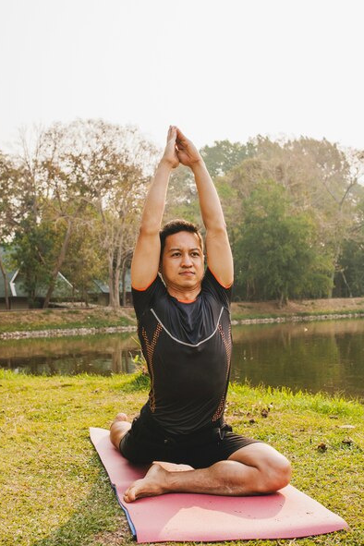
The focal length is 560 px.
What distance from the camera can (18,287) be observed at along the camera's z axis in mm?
35831

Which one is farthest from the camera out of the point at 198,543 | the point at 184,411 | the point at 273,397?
the point at 273,397

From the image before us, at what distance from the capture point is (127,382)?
27.9ft

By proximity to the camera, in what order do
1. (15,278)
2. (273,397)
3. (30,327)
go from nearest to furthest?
(273,397)
(30,327)
(15,278)

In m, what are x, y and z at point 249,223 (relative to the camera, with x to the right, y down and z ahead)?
(4.85, -3.57, 39.93)

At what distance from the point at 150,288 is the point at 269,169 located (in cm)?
4083

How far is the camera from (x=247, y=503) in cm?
329

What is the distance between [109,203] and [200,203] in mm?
28207

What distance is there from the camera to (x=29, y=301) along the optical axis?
33.2m

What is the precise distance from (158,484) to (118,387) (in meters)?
4.94

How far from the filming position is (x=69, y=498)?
3.49 m

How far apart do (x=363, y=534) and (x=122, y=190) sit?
95.2 feet

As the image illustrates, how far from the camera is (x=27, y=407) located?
6.54m

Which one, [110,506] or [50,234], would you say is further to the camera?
[50,234]

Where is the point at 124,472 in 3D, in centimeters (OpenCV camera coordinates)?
(-40, 140, 391)

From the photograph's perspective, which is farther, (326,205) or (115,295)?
(326,205)

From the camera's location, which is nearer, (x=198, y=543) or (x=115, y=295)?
(x=198, y=543)

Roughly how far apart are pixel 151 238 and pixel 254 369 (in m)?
10.6

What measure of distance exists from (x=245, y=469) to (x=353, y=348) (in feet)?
49.1

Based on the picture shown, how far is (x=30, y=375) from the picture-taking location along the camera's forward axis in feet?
38.7

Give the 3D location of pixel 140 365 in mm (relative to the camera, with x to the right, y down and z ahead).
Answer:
(-646, 1451, 8770)

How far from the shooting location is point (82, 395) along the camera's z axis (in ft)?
24.6

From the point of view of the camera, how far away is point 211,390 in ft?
11.5
